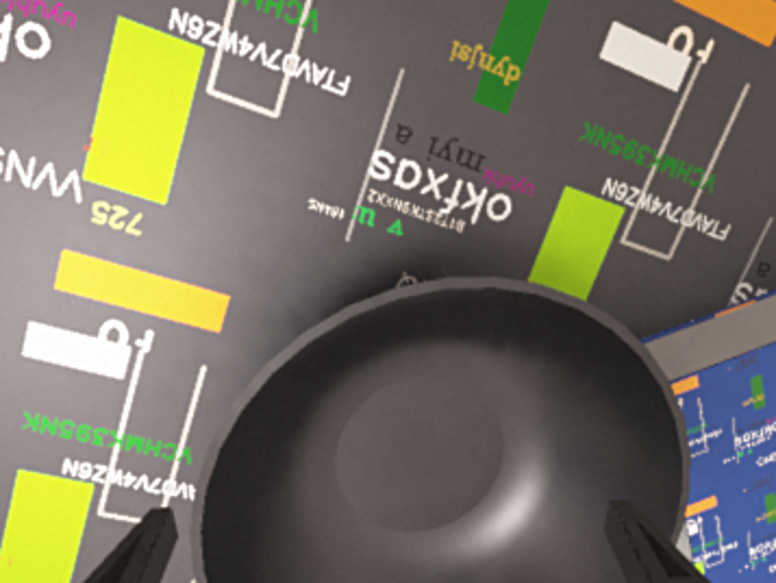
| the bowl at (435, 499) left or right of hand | Right |
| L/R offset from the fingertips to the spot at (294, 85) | Left 2.9 centimeters |
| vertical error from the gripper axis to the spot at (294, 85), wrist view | Up 8.8 centimeters |
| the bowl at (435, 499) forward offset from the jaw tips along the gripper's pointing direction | 7.5 centimeters |
